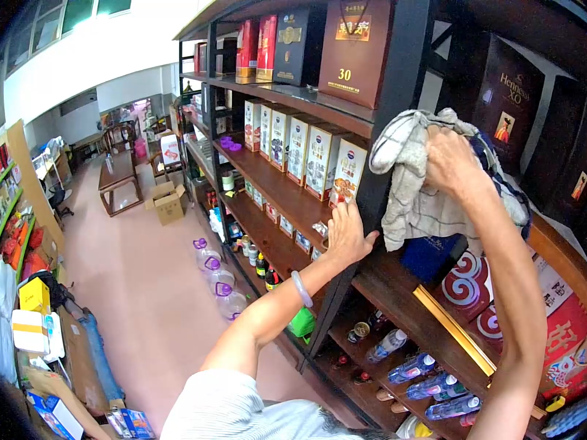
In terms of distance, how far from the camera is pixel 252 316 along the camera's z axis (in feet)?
1.035

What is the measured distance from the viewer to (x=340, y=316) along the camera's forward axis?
709 mm

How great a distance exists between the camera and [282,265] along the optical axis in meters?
0.973

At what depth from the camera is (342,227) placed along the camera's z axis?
410mm

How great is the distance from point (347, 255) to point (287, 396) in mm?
1510

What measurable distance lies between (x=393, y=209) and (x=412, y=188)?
0.054 metres

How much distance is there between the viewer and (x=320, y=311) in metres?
0.764

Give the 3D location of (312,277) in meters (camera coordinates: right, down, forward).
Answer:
(0.031, 0.094, 0.361)

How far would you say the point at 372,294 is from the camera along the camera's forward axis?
49.0 centimetres

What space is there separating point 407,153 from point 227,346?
1.105 ft

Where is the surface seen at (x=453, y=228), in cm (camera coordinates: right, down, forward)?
(23.3, 1.5, 27.0)

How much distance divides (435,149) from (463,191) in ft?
0.206

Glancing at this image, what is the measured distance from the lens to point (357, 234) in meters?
0.392

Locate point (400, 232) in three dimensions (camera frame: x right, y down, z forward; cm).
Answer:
(16.8, 2.1, 32.8)

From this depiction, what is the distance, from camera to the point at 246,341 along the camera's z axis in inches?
11.24

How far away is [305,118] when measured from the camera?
646mm
